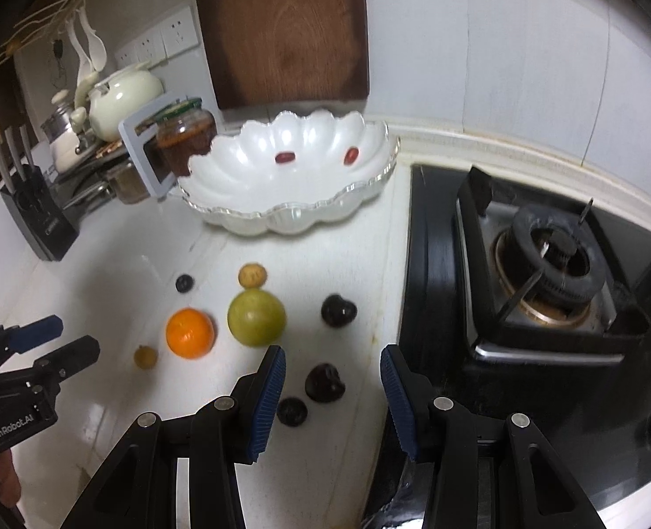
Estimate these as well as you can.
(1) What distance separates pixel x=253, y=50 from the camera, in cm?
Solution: Close to 31.9 centimetres.
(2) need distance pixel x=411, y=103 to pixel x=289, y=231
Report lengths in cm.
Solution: Roughly 29.6 centimetres.
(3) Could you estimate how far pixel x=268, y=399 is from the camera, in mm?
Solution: Looks like 85 millimetres.
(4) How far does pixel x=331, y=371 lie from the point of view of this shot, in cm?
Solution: About 17.9 centimetres.
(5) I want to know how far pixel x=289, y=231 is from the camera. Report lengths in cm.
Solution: The depth is 27.2 centimetres.
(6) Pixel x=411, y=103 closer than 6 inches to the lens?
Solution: no
